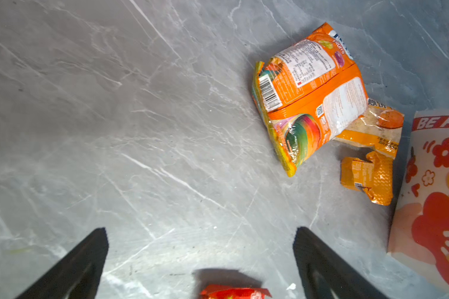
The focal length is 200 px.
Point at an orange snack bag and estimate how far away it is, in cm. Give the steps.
Pixel: (311, 96)
Endpoints: (281, 51), (332, 137)
Apparent size = sqrt((332 - 281)^2 + (137 - 51)^2) = 100 px
True size ≈ 11.7 cm
Distance = focal length * true size / apparent size = 200 * 11.7 / 100 = 23.4 cm
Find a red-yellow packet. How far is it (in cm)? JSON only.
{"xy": [233, 295], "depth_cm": 20.6}
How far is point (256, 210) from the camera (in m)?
0.238
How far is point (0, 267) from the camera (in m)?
0.165
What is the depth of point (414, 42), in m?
0.353
